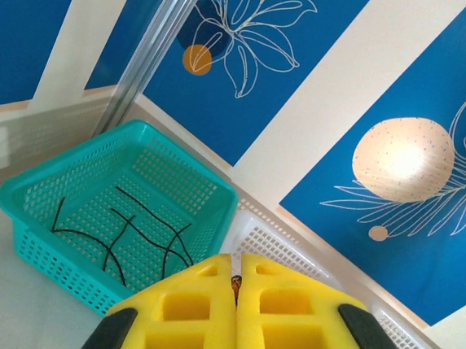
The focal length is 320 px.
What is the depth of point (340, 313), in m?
0.061
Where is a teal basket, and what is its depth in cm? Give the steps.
Position in the image: (120, 212)
Endpoints: (28, 262), (204, 166)
Size in pixels = sqrt((204 - 28)**2 + (262 - 166)**2) = 200 px
Real size ~ 33.9 cm
Distance = focal length * real size / size in pixels = 320 * 33.9 / 200 = 54.2 cm
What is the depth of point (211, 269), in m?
0.082
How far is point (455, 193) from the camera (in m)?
0.581
